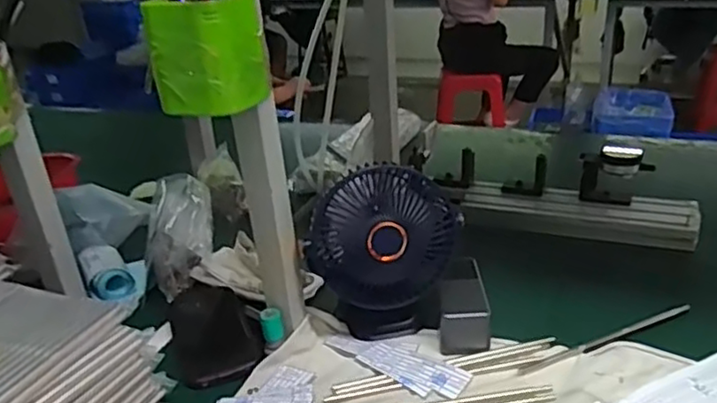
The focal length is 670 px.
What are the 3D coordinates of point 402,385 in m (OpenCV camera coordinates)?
(0.044, 0.183, 0.639)

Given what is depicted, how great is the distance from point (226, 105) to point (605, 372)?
1.407ft

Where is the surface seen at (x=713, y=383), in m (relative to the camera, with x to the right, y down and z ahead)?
(0.342, 0.174, 0.600)

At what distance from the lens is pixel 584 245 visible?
3.333ft

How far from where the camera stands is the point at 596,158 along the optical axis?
939 mm

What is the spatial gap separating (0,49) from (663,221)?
0.805 metres

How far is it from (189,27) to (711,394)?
55.3cm

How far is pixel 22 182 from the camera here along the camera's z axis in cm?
76.4

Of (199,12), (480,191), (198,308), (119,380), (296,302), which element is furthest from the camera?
(480,191)

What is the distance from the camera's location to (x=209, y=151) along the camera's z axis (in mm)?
1099

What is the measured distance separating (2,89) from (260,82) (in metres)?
0.295

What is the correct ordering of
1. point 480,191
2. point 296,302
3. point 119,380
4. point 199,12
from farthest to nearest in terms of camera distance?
point 480,191, point 296,302, point 119,380, point 199,12

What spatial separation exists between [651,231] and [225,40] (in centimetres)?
62.9

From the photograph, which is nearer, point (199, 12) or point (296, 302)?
point (199, 12)

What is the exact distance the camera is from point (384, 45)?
2.966 feet

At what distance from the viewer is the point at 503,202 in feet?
3.276

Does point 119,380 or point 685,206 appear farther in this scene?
point 685,206

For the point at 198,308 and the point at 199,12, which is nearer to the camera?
the point at 199,12

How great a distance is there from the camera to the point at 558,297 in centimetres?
105.7

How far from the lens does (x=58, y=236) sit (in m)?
0.813

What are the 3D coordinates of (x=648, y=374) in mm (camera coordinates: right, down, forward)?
(285, 169, 617)

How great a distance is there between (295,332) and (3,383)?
282 millimetres

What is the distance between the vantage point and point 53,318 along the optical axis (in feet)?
1.990
